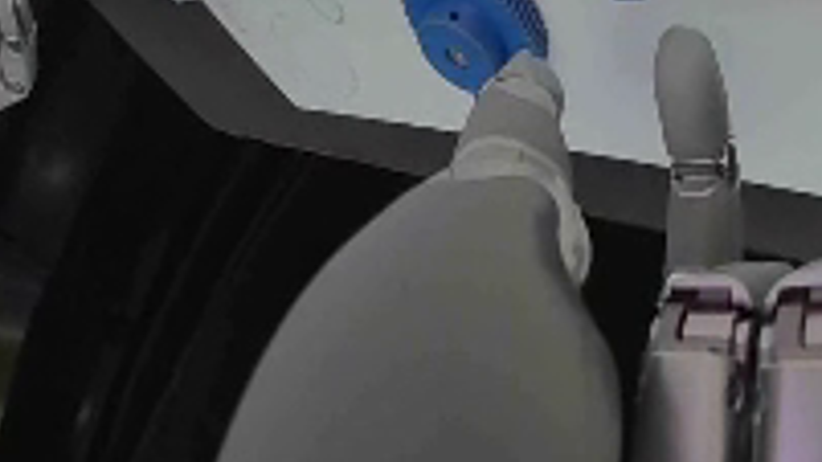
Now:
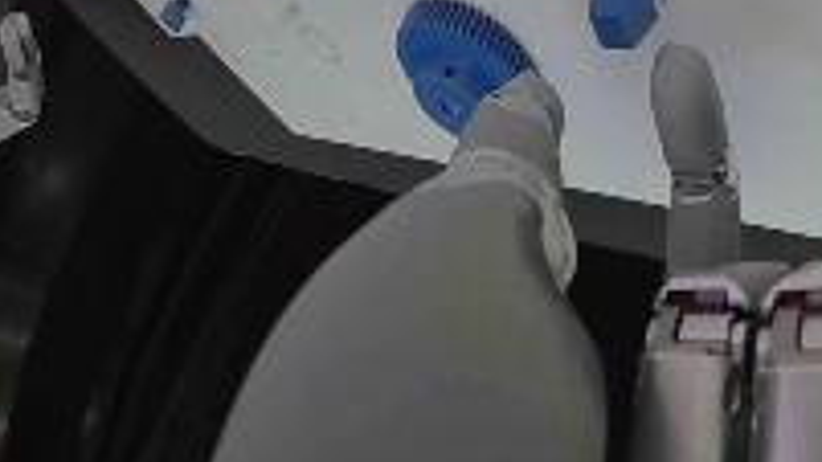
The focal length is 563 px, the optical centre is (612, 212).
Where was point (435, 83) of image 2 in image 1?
[440, 28]
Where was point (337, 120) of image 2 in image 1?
[339, 87]
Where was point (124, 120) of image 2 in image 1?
[126, 108]
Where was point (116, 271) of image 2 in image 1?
[115, 259]
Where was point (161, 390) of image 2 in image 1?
[158, 379]
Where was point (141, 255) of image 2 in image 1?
[140, 244]
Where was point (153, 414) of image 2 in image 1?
[149, 404]
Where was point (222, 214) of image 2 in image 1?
[223, 205]
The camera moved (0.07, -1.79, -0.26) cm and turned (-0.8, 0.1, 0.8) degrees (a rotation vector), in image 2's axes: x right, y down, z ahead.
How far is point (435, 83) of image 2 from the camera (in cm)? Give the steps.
Match in image 1: (440, 28)
Lens distortion: too large to triangulate
Depth by eye: about 20.2 cm
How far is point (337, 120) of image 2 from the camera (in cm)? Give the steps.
Match in image 1: (339, 87)
Lens distortion: too large to triangulate
Depth by eye: about 32.6 cm
